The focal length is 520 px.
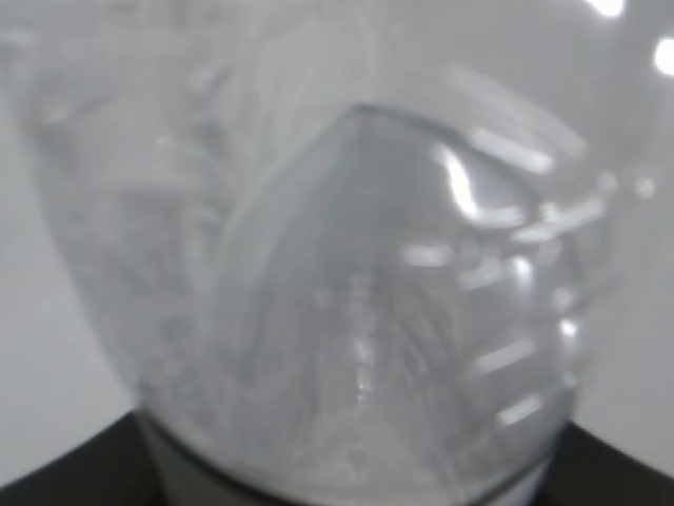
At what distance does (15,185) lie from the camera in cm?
34.9

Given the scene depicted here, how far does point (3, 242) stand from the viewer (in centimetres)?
33.7
